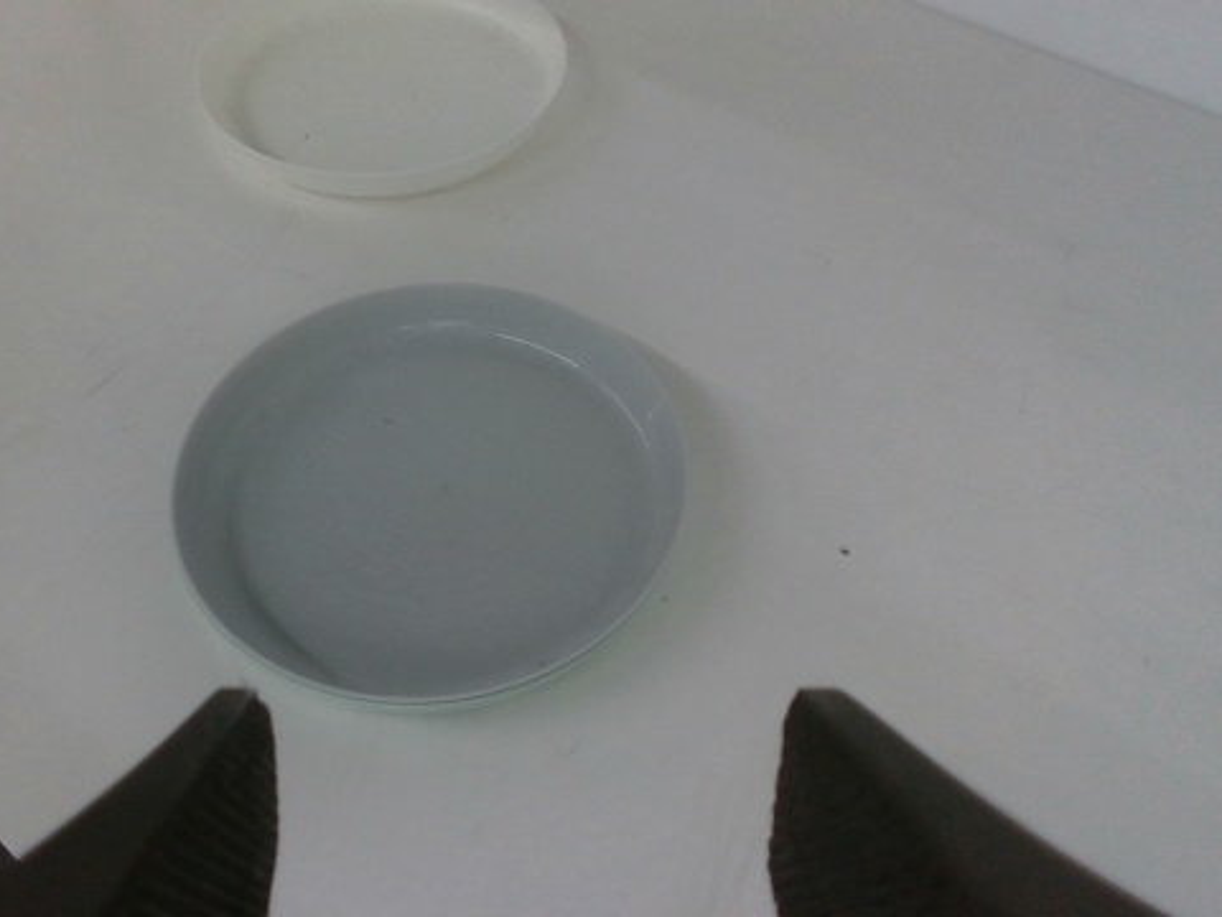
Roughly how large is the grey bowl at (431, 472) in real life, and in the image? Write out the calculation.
True size ~ 17.9 cm
Opposite edges: (176, 494), (681, 494)
Apparent size = 681 - 176 = 505 px
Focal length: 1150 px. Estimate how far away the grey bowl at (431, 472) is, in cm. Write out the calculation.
Distance = focal length * true size / apparent size = 1150 * 17.9 / 505 = 40.8 cm
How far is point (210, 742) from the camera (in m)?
0.099
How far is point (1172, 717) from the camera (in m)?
0.367
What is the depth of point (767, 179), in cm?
53.0
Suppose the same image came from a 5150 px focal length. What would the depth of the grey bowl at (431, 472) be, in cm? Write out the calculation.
Distance = focal length * true size / apparent size = 5150 * 17.9 / 505 = 182.5 cm
